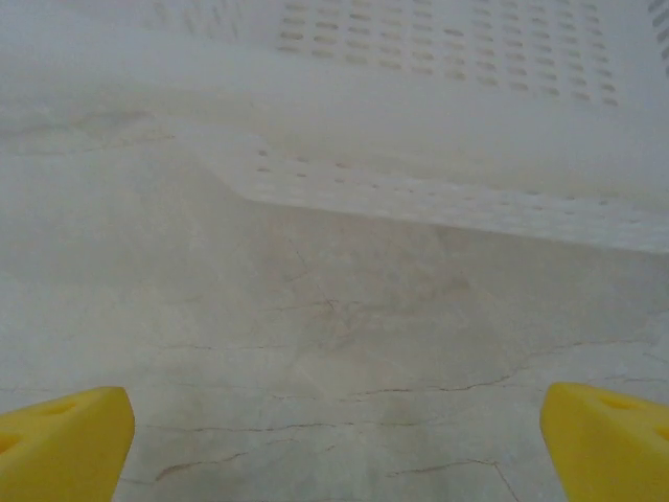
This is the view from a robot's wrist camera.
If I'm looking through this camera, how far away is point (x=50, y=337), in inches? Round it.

5 in

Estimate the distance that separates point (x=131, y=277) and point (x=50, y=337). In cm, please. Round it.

3 cm

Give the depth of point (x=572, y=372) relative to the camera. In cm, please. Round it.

16 cm

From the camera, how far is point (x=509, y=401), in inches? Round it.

6 in

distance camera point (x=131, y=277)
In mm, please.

150 mm

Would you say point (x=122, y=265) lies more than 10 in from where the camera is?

no

